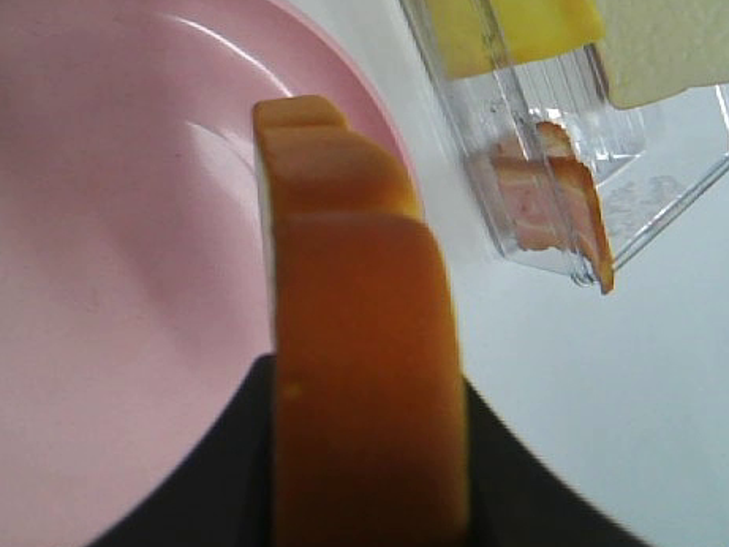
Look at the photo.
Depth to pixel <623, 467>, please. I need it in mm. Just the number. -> 427
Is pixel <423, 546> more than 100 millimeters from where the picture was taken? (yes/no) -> no
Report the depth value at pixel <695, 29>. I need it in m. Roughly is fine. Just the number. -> 0.34
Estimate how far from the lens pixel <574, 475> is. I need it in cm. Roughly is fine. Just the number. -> 40
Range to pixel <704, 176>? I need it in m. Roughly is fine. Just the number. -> 0.37
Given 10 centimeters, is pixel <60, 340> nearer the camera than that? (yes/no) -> no
